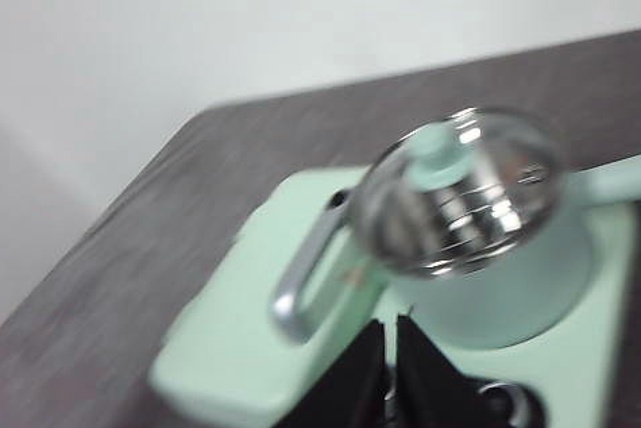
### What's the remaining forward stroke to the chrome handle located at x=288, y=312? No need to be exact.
Approximately 0.27 m.

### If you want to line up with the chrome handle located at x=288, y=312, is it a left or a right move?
Left.

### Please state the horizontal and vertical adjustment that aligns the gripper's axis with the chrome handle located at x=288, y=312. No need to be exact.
0.07 m left, 0.17 m down.

